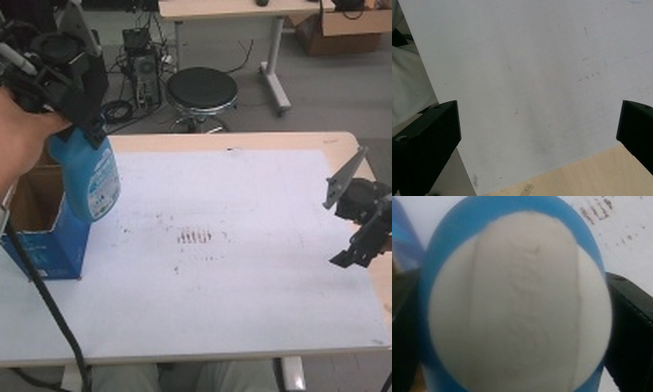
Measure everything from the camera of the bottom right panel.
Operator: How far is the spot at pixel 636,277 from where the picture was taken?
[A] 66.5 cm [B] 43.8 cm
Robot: B
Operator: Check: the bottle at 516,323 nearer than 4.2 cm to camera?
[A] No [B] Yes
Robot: A
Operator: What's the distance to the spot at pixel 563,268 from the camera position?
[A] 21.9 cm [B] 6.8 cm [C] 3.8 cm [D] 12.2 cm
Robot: B
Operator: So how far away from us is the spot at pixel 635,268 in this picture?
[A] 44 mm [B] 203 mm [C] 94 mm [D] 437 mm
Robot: D
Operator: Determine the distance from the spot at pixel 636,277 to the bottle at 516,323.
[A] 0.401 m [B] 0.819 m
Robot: A
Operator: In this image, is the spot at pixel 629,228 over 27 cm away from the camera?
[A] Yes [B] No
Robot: A
